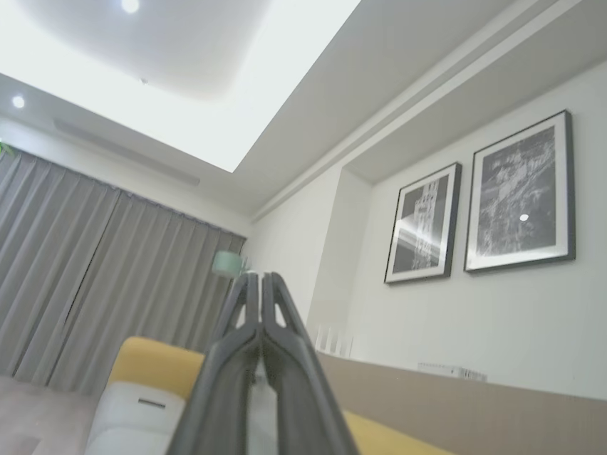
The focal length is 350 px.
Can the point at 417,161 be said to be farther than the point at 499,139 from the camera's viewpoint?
Yes

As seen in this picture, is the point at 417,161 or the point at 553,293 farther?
the point at 417,161

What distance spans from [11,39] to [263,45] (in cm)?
196.1

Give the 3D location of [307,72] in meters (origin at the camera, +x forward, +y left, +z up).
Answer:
(2.157, -0.018, 0.925)

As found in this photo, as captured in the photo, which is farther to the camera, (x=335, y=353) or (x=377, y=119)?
(x=377, y=119)

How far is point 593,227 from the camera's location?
1.23m

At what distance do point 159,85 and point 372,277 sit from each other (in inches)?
81.66

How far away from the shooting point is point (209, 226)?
393.7cm

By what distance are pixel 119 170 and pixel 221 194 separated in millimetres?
1113

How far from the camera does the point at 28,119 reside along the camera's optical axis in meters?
3.18

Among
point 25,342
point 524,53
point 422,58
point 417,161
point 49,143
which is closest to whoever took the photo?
point 524,53

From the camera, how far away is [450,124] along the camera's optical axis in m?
1.94

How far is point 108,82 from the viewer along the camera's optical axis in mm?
2618

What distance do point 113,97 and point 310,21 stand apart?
1.82 metres

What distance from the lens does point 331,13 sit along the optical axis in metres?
1.84

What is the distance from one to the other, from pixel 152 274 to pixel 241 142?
170.5 cm

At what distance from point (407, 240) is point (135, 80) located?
7.391 ft

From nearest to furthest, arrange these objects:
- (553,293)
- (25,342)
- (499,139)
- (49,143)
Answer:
(553,293) → (499,139) → (25,342) → (49,143)

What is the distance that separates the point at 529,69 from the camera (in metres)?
1.58

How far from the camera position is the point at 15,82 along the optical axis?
268.1cm

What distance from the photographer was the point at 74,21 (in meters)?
2.16

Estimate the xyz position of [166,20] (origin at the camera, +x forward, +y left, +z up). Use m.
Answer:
(2.069, 0.823, 1.253)

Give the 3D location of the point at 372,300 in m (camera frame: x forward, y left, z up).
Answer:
(2.063, -0.394, -0.424)
